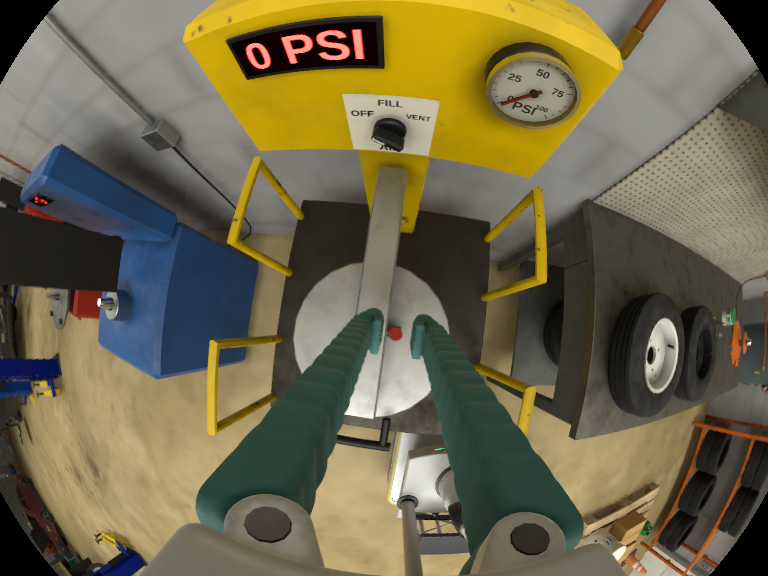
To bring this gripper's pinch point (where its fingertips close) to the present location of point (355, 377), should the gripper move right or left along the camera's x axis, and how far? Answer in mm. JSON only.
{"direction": "left", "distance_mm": 34}

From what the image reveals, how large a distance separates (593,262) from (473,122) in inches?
26.42

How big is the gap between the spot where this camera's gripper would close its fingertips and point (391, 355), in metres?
0.119

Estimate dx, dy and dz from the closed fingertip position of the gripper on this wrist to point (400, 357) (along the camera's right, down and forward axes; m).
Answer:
(0.011, 0.058, 0.105)

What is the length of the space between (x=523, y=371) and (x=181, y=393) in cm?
231.6

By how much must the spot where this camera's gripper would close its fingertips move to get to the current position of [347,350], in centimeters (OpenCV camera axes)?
(-3.8, -1.2, -13.6)

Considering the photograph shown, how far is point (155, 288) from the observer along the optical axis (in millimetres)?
765

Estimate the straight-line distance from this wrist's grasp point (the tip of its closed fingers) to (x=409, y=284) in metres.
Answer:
0.136

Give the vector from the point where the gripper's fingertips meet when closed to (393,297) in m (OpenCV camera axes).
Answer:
(0.000, -0.036, 0.119)

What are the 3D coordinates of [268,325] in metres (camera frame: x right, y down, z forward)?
(-0.721, 0.234, 1.516)

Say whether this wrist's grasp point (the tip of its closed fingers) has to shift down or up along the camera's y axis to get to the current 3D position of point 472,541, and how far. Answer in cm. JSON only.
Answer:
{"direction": "down", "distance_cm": 2.7}

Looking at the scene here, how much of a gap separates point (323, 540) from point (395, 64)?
241.3 cm

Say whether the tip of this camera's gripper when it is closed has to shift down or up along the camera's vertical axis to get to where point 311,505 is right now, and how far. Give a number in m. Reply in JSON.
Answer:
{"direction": "down", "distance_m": 0.020}

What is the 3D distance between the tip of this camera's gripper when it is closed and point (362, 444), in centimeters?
21.2

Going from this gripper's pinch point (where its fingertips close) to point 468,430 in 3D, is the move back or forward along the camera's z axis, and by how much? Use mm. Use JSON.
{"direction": "back", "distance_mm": 209}

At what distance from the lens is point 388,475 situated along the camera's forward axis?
1277 mm

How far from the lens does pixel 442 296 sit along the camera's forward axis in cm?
72.5

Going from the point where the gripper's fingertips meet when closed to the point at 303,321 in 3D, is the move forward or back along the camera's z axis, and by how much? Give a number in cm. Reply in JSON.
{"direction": "forward", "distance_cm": 11.7}

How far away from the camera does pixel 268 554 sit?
0.070ft

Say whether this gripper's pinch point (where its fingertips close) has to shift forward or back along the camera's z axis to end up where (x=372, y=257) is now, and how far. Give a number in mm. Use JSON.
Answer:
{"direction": "forward", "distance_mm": 98}
